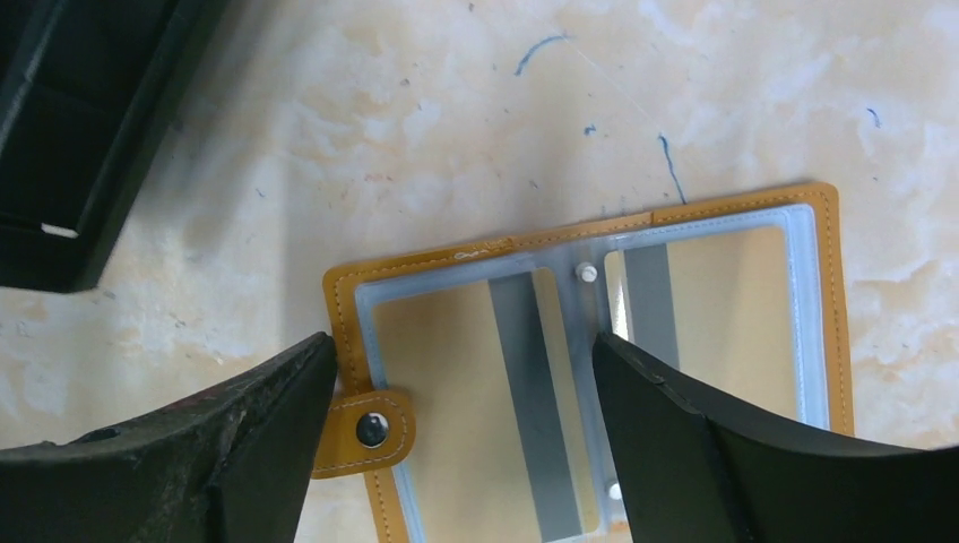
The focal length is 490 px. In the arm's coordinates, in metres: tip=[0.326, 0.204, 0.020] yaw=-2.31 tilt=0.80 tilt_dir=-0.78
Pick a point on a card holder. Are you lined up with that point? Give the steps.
Card holder: pixel (467, 321)
Where the gripper would land, going straight down: (466, 338)
Error right in the picture ≈ 0.000 m
Error up in the picture ≈ 0.006 m
Picture right, in the arm's axes = (cos(yaw), sin(yaw)) = (cos(-2.31), sin(-2.31)) = (-0.674, -0.739)
Picture up, in the arm's axes = (-sin(yaw), cos(yaw)) = (0.739, -0.674)
Move = error right * picture right + error up * picture up = 0.000 * (-0.674, -0.739) + 0.006 * (0.739, -0.674) = (0.004, -0.004) m
Goal = tip + move = (0.326, 0.204) + (0.004, -0.004) = (0.330, 0.200) m
Distance to move = sqrt(0.004^2 + (-0.004)^2) = 0.006 m
Lined up (within 0.02 m)? 0.006 < 0.02, so yes
